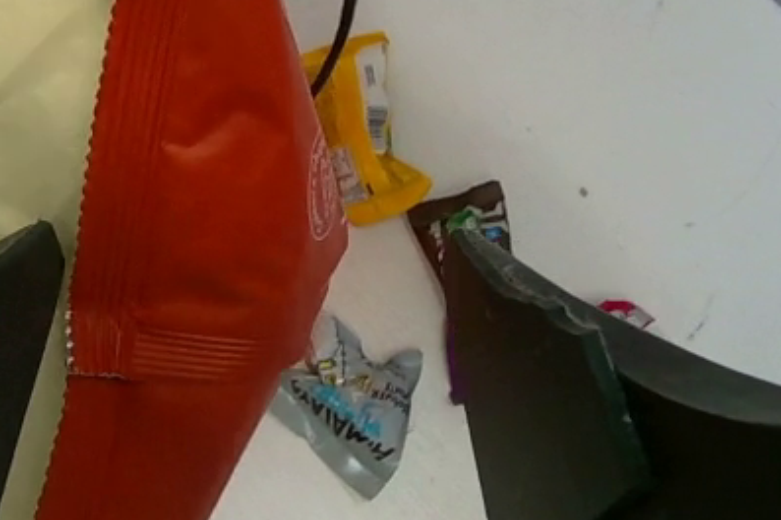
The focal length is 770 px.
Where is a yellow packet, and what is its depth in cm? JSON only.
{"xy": [380, 186], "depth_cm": 48.9}
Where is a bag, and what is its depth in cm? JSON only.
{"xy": [81, 67], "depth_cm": 13.8}
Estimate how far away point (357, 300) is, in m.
0.497
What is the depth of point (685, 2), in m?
0.568
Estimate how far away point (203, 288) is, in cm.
14.5
